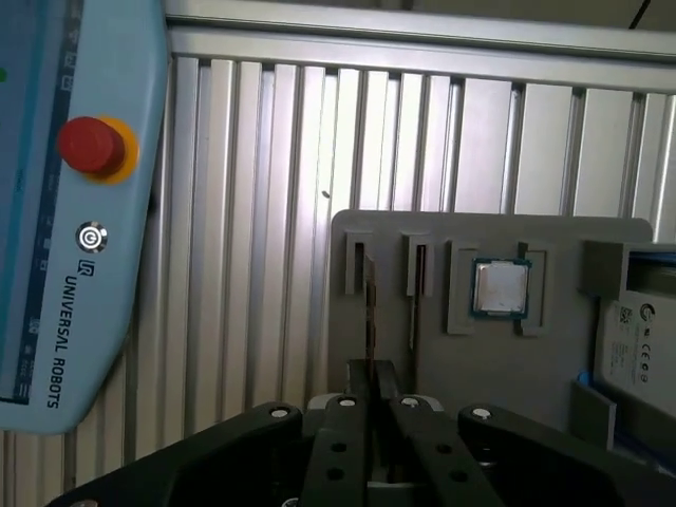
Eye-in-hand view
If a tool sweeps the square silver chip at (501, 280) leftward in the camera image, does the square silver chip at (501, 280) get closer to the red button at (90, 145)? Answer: yes
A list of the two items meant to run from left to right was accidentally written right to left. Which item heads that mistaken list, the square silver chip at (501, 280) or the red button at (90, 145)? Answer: the square silver chip
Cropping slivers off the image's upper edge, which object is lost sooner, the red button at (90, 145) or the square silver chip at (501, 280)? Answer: the red button
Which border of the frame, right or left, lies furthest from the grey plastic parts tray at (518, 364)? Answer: left
